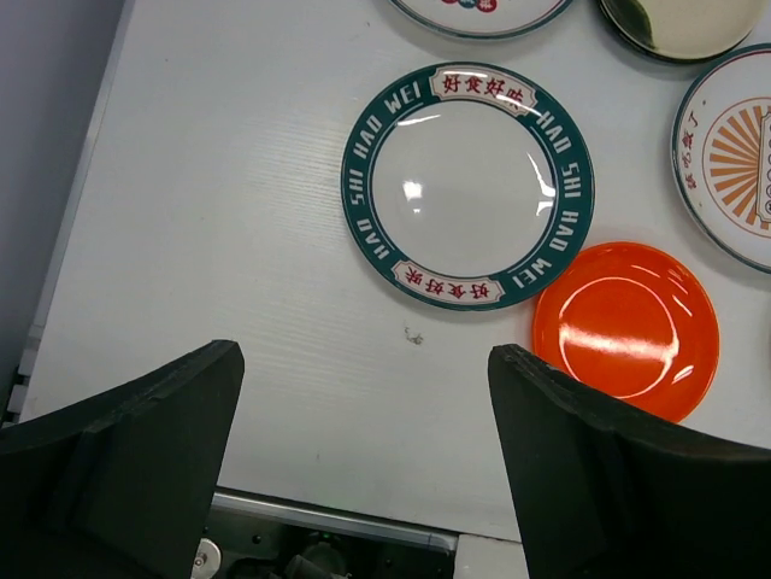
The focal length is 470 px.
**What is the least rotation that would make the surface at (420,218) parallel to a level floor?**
1°

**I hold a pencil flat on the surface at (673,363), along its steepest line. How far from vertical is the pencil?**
83°

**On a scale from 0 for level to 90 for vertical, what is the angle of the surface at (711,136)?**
2°

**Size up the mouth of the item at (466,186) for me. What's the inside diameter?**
18.7 cm

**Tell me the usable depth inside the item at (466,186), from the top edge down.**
1.8 cm

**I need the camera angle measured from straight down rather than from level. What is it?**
6°

